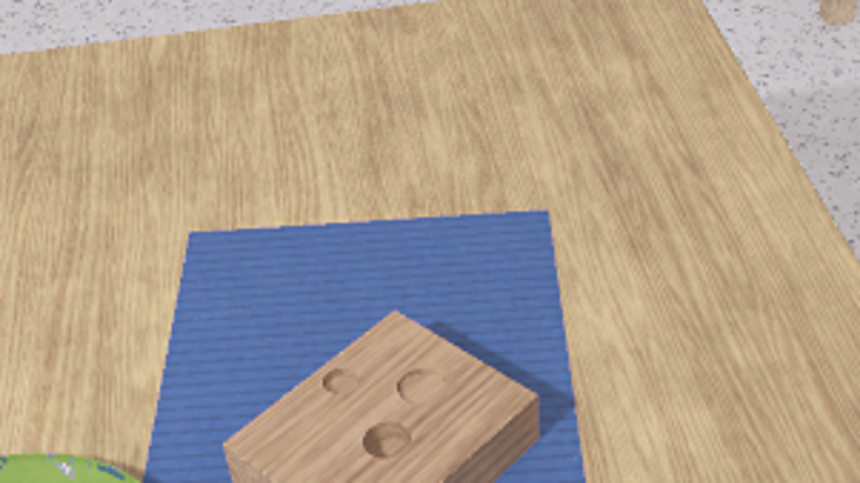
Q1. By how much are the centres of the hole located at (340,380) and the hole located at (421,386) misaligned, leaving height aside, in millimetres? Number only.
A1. 52

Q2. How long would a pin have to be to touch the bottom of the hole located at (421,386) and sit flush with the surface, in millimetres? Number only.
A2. 5

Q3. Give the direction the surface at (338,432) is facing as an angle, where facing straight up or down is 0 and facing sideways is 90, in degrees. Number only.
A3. 0

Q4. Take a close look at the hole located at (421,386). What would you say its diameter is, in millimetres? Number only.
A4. 31

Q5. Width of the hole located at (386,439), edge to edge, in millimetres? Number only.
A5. 29

